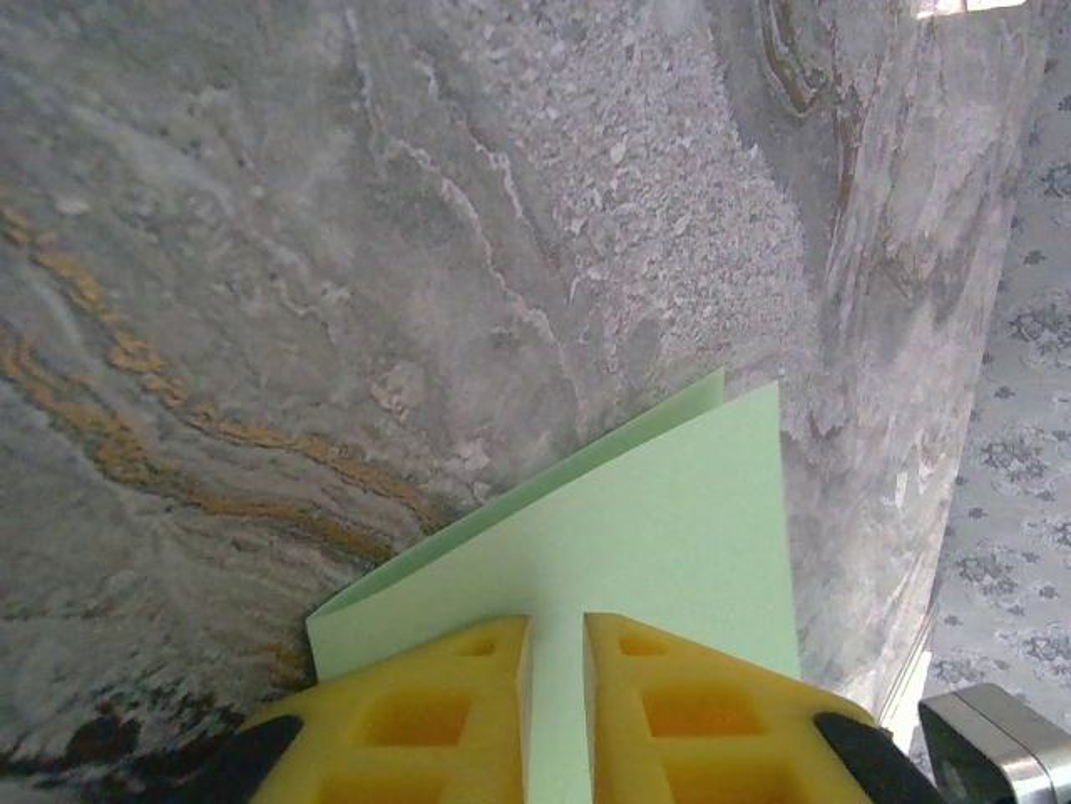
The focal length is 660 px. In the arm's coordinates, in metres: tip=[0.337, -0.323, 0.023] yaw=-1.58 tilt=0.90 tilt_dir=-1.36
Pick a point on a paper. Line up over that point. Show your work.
Paper: at (660, 535)
Where the gripper would land: (510, 628)
Error right in the picture ≈ 0.042 m
Error up in the picture ≈ -0.002 m
Picture right, in the arm's axes = (cos(yaw), sin(yaw)) = (cos(-1.58), sin(-1.58)) = (-0.009, -1.000)
Picture up, in the arm's axes = (-sin(yaw), cos(yaw)) = (1.000, -0.009)
Move = error right × picture right + error up × picture up = 0.042 × (-0.009, -1.000) + (-0.002) × (1.000, -0.009) = (-0.002, -0.042) m
New position = tip + move = (0.337, -0.323) + (-0.002, -0.042) = (0.335, -0.365) m
Length of the move = √((-0.002)² + (-0.042)²) = 0.042 m
Lined up before moving (within 0.02 m)? 0.042 ≥ 0.02, so no
